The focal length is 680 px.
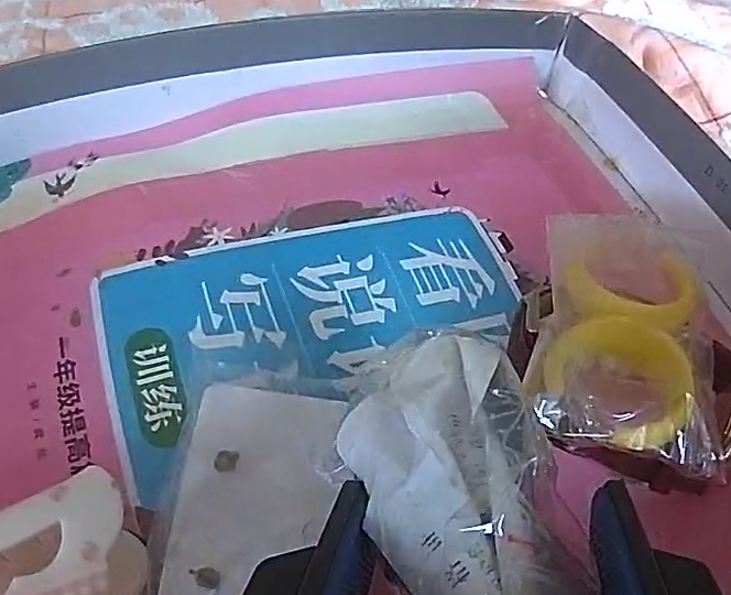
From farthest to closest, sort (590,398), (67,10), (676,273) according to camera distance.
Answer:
(67,10) > (676,273) > (590,398)

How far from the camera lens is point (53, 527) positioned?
0.12 meters

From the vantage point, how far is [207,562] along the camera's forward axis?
5.24 inches

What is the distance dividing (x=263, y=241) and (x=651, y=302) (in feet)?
0.37

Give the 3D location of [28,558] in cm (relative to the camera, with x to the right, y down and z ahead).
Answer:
(-6.8, 4.8, 11.4)

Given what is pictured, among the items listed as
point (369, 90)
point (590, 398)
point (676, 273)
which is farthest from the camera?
point (369, 90)

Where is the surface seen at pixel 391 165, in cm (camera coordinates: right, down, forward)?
(0.9, -4.7, 23.8)

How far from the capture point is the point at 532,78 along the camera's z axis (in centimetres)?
28.0

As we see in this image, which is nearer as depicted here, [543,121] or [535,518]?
[535,518]

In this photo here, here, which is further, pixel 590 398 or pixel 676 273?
pixel 676 273

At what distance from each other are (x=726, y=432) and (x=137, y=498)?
0.470 feet

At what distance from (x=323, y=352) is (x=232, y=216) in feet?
0.19

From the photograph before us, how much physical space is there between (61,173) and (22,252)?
0.04 m

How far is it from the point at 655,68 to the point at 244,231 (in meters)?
0.22

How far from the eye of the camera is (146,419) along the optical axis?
0.530 ft

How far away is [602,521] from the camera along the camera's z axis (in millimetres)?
99

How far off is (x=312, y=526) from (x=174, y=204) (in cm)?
11.7

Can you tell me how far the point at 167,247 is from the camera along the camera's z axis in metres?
0.20

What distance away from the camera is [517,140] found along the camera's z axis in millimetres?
260

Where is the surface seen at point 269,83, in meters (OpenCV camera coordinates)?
(-0.038, -0.080, 0.244)

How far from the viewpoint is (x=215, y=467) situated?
0.14 m

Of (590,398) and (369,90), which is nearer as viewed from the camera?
(590,398)

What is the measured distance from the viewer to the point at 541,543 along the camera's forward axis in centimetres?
9.4
